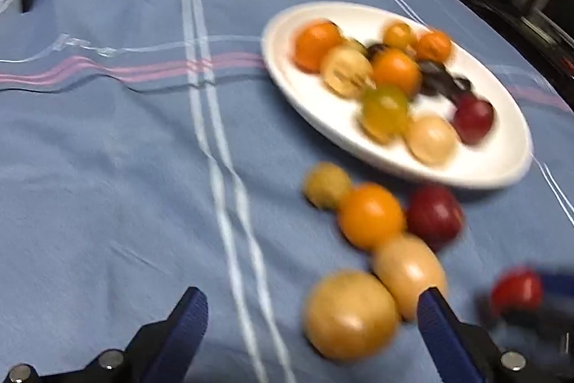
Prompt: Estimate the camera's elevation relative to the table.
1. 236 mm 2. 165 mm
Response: 2

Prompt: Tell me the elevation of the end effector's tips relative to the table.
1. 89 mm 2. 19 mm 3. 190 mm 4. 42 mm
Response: 4

